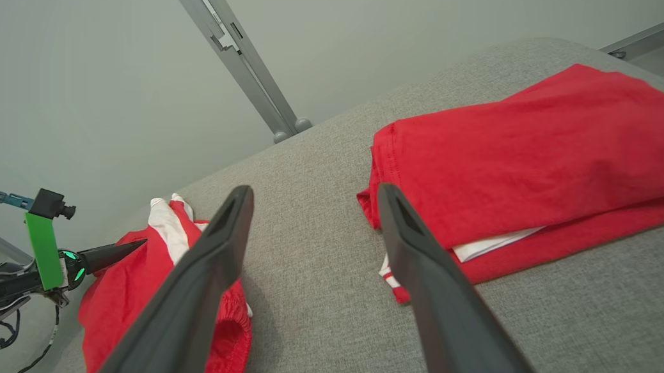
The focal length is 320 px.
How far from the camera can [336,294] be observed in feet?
0.781

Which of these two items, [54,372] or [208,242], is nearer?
[208,242]

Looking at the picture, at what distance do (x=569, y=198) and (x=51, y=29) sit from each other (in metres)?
0.811

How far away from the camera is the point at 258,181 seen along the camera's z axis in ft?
1.269

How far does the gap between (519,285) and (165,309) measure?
202 millimetres

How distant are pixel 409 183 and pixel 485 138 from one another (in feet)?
0.207

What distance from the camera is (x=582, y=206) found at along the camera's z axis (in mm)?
194

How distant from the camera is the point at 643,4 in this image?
2.177ft

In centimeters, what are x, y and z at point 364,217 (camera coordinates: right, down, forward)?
(2.8, 2.6, 27.6)

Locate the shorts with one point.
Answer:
[124,297]

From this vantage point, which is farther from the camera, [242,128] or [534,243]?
[242,128]

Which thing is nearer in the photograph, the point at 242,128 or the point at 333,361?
the point at 333,361

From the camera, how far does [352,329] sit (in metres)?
0.218

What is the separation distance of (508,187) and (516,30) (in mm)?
621

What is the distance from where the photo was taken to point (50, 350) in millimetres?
334

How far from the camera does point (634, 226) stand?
7.46 inches

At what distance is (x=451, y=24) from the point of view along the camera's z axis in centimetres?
63.0

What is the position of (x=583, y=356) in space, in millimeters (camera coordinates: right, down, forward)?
(126, 86, 167)
